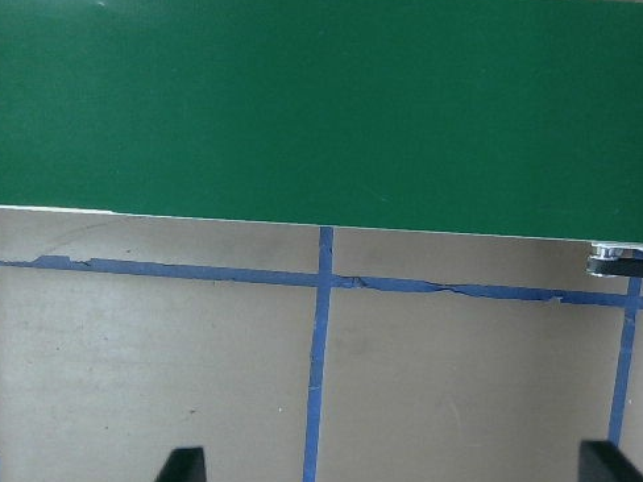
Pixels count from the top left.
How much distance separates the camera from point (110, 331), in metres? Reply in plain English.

The camera sees point (110, 331) at a depth of 0.474 metres.

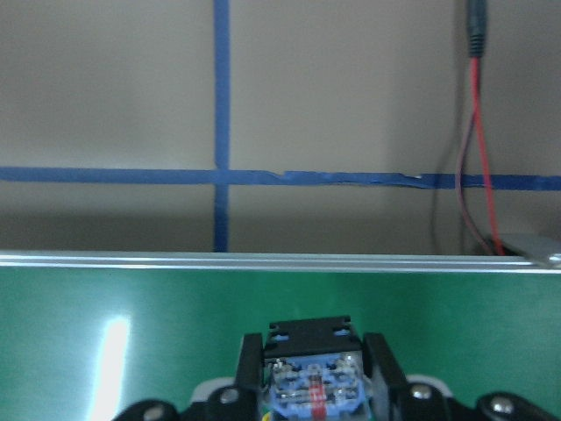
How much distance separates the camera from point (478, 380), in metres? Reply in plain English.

The camera sees point (478, 380) at a depth of 0.220 metres.

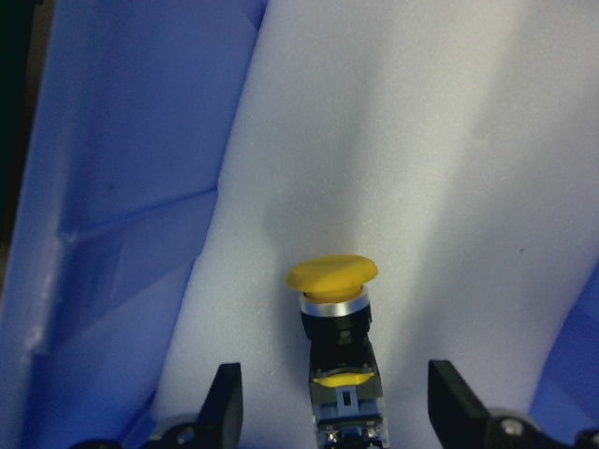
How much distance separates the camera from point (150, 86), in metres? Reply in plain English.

The camera sees point (150, 86) at a depth of 0.113 metres.

